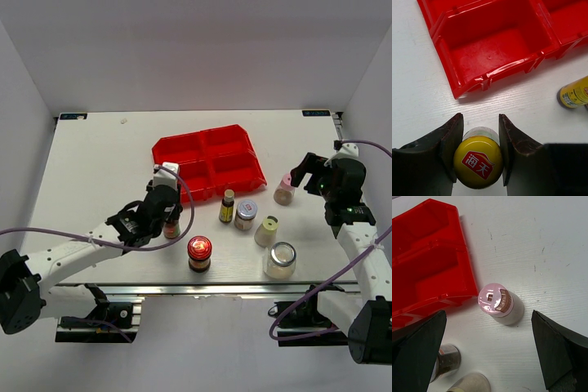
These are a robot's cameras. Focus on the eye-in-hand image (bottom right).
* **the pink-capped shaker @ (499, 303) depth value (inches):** 8.8
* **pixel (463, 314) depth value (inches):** 14.0
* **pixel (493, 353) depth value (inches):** 12.4
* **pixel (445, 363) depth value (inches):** 11.1
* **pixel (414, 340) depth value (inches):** 3.7
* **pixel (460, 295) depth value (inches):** 11.8
